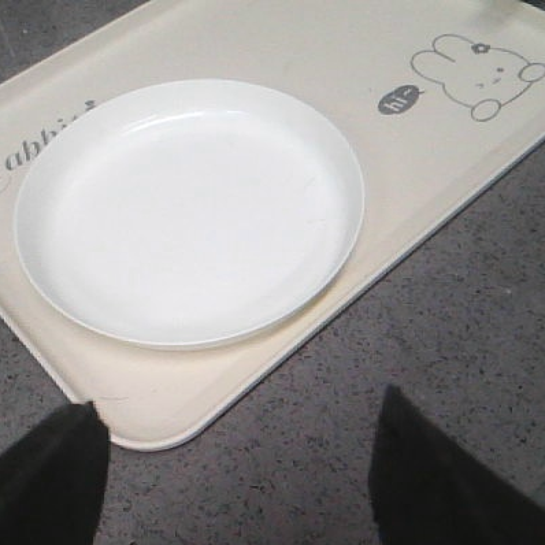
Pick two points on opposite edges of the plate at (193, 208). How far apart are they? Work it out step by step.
True span ≈ 18.1 cm
Edge pixels: (15, 214), (362, 214)
Apparent span = 362 - 15 = 347 px
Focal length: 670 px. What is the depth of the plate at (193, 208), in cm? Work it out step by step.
Distance = focal length * true span / apparent span = 670 * 18.1 / 347 = 34.9 cm
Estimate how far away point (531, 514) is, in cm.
8.2
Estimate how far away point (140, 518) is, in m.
0.28
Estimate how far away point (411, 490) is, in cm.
10.2
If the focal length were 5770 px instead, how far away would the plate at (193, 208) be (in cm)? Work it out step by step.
Distance = focal length * true span / apparent span = 5770 * 18.1 / 347 = 301.0 cm
